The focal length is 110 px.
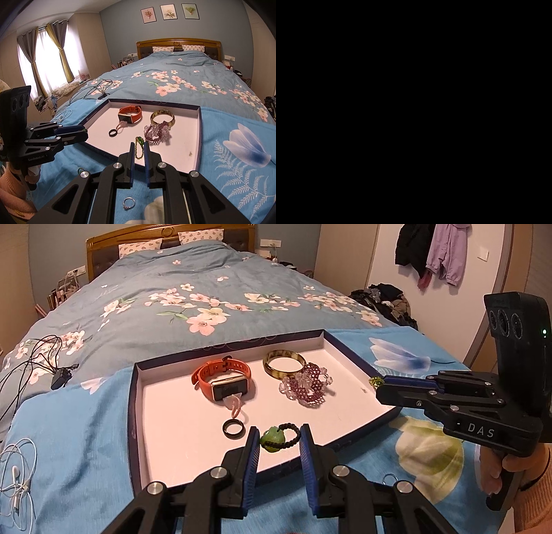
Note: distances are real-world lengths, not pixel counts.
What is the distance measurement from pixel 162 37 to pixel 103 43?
5.141ft

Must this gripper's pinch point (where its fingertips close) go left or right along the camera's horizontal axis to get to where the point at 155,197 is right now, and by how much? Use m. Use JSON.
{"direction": "right", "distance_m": 0.024}

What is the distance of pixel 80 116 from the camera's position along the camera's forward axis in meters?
0.345

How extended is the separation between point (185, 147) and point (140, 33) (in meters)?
2.536

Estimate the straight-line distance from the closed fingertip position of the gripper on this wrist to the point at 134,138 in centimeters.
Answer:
10.7

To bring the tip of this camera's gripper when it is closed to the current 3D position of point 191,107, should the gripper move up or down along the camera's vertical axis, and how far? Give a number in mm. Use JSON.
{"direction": "up", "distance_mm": 66}

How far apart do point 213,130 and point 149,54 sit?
2241 mm

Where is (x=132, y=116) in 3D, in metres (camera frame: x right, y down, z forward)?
(-0.015, -0.007, 0.262)

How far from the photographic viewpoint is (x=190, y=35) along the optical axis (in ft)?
4.545

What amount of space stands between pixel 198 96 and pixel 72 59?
9.115ft

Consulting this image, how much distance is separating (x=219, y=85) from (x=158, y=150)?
0.761 metres

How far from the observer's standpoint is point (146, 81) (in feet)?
1.993

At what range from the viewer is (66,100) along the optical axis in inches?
70.56

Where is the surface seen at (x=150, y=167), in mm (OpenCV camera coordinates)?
(9, 39, 79)

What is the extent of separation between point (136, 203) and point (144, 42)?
251.0cm

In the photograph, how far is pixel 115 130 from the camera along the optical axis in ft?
0.860

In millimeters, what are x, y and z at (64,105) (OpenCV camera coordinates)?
(-727, -132, 842)

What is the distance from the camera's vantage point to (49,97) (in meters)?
1.550

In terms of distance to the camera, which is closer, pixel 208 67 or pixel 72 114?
pixel 72 114

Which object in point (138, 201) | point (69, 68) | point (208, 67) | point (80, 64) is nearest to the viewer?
point (138, 201)

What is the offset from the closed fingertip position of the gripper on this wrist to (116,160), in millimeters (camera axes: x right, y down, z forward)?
(-43, 40, 55)

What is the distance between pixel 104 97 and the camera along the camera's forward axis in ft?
2.280

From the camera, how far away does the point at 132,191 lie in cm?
14.1

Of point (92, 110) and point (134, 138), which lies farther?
point (92, 110)

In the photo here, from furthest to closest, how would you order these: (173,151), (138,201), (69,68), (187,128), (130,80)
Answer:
(69,68), (130,80), (187,128), (173,151), (138,201)

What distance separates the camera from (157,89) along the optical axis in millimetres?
530

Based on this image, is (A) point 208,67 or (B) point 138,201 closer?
(B) point 138,201
